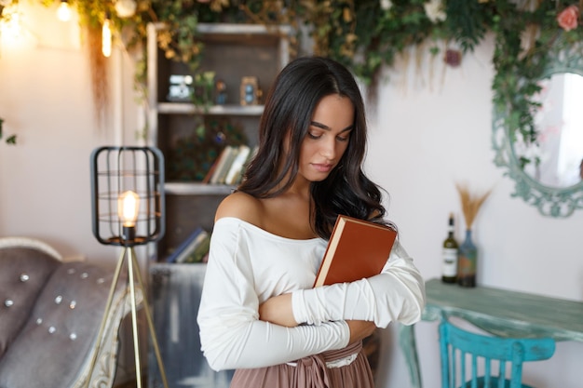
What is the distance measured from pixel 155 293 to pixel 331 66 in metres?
2.01

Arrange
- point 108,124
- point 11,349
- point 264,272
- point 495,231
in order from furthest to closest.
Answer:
point 108,124 > point 495,231 > point 11,349 > point 264,272

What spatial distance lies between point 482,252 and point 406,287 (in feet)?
5.02

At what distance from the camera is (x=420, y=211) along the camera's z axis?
2.84 m

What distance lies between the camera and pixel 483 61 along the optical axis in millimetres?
2584

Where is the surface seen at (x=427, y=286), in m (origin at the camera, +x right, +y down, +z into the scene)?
(0.64, 0.44, 2.55)

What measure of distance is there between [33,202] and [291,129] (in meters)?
2.12

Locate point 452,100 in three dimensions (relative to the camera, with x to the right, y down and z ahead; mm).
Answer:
(803, -466, 2695)

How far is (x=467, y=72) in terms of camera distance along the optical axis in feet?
8.66

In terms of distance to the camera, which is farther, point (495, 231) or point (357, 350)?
point (495, 231)

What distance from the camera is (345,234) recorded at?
1.14 m

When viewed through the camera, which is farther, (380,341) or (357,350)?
(380,341)

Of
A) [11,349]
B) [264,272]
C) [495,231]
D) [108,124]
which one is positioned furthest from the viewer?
[108,124]

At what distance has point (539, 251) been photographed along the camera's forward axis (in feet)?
8.09

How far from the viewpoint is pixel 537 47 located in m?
2.34

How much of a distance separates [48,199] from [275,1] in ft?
5.27

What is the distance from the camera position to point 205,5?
293 cm

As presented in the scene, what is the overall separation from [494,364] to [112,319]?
1.75 metres

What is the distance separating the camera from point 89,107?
300 centimetres

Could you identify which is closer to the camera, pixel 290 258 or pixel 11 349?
pixel 290 258

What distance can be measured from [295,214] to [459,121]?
1.61 metres

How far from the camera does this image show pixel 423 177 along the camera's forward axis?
2820 millimetres

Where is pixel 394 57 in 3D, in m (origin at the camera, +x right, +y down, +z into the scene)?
(0.54, -0.72, 2.84)
